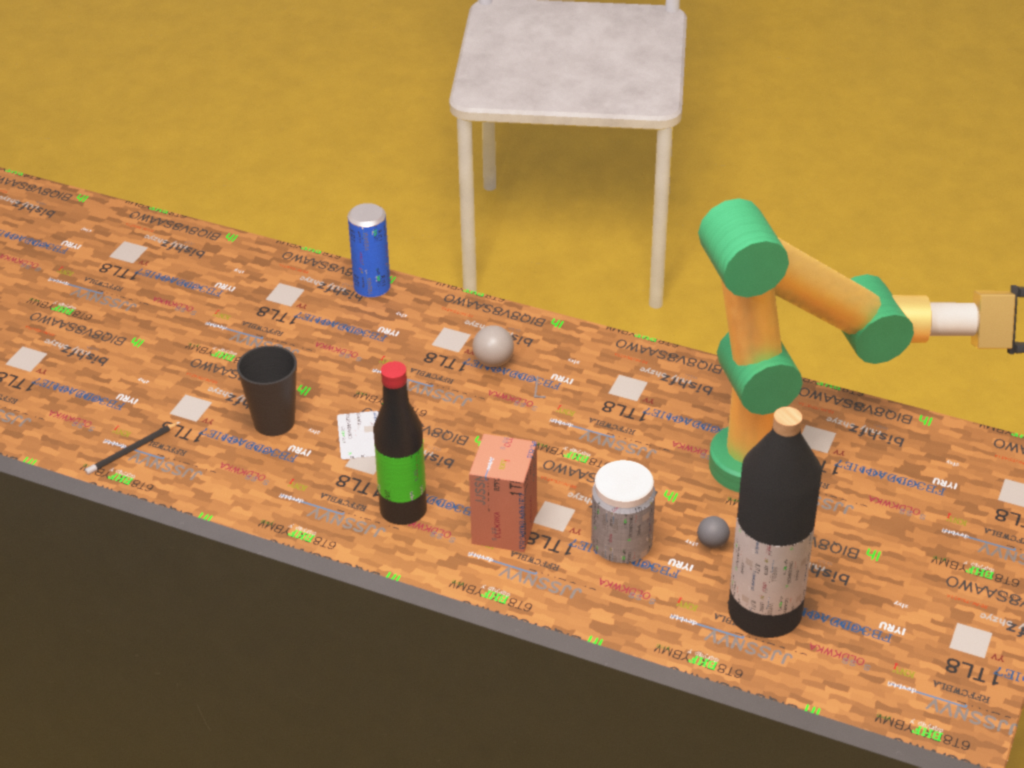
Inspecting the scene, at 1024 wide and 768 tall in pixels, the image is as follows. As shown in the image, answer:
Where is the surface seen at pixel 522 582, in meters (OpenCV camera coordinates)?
(0.013, 0.240, 2.235)

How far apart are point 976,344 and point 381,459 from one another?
773mm

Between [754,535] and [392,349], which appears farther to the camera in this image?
[392,349]

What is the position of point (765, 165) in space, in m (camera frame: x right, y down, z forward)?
(0.565, -0.487, 4.128)

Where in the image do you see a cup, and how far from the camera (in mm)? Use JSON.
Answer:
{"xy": [269, 388], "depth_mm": 2365}

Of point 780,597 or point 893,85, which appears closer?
point 780,597

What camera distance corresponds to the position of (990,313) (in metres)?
2.35

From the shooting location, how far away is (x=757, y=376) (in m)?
2.21

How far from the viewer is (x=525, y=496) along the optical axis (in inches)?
87.36

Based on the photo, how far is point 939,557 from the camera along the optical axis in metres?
2.26

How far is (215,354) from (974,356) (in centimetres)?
169.7

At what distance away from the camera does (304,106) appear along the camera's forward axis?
14.203 feet

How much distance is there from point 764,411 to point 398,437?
0.45m

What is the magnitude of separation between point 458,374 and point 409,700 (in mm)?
815

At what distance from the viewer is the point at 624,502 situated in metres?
2.19

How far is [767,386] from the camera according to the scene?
2.23 meters

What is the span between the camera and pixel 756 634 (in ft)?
7.10

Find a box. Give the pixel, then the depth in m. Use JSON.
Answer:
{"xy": [503, 492], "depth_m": 2.211}

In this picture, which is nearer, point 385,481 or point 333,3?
point 385,481
